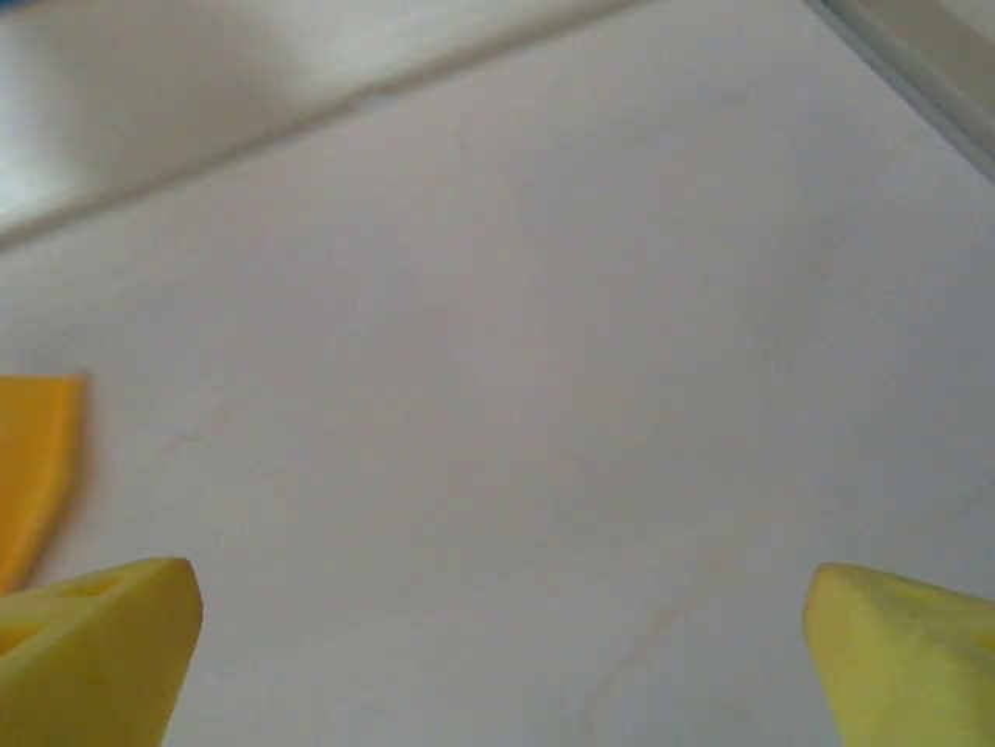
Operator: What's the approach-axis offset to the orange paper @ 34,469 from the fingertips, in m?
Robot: 0.212m more.
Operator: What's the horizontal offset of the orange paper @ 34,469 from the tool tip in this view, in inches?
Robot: Probably 10.5in left.
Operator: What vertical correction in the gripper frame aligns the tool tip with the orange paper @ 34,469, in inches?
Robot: Move the gripper 5.2in down.
